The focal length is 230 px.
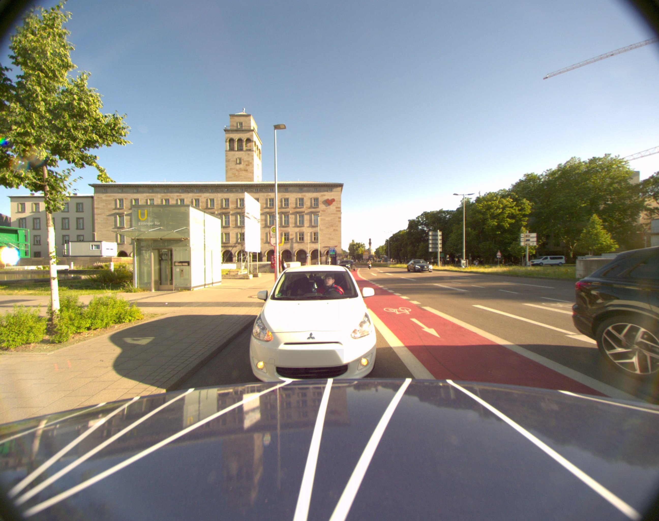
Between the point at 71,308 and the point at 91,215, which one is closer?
the point at 71,308

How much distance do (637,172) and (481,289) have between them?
300ft

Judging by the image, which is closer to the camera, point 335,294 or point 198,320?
point 335,294

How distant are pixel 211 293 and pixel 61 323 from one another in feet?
22.5

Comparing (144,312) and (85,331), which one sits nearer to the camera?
(85,331)

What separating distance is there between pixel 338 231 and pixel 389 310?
49480mm

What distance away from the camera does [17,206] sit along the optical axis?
5796 cm

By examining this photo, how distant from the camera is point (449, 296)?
9843 millimetres

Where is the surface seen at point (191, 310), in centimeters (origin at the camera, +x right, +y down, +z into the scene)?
(-447, 153, 744)

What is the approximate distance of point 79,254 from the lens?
44.2m

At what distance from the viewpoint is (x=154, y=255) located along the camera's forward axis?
11540 millimetres

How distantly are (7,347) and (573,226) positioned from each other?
2939 inches

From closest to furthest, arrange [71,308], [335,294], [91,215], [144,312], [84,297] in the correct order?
[335,294] → [71,308] → [144,312] → [84,297] → [91,215]

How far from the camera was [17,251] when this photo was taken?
46.9 metres

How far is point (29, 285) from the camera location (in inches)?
520

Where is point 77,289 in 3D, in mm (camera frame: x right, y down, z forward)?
(-13010, 1345, 11872)

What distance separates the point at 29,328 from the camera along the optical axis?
13.6ft

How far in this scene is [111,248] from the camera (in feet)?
151

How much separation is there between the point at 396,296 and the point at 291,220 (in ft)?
160

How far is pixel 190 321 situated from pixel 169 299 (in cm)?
453

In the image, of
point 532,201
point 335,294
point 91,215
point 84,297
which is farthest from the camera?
point 91,215

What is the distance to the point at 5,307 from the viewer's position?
7861mm

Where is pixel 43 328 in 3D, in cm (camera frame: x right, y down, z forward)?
(-536, 122, 431)
